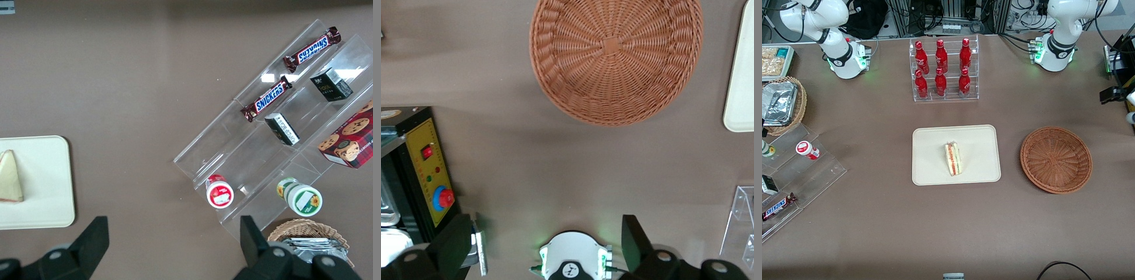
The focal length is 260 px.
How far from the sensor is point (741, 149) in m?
0.562

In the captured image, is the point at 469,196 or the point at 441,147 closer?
the point at 441,147

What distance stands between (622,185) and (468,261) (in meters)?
0.451

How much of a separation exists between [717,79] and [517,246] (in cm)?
66.2

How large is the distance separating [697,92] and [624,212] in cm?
33.8

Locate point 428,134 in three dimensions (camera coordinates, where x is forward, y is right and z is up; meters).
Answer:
(0.558, -0.303, 0.012)

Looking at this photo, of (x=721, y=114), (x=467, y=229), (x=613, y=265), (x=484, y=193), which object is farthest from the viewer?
(x=613, y=265)

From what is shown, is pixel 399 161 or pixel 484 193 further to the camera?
pixel 484 193

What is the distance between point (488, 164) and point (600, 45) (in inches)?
14.87

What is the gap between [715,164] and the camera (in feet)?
1.912

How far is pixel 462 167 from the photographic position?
0.635 m

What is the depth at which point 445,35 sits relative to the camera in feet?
1.643

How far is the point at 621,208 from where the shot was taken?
25.90 inches

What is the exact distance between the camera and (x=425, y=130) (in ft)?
1.790

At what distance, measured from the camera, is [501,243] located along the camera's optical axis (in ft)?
2.437

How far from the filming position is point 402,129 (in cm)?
47.9

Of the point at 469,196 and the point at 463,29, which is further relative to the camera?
the point at 469,196

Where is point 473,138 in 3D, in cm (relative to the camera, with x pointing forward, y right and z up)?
(59.7, -22.0, 0.4)

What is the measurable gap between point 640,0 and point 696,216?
0.528m

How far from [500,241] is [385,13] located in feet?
2.024

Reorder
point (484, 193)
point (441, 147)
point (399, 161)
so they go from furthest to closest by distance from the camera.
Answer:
point (484, 193)
point (441, 147)
point (399, 161)

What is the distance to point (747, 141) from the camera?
21.81 inches

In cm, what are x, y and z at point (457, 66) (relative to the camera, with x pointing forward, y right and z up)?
(52.6, -22.7, 15.2)
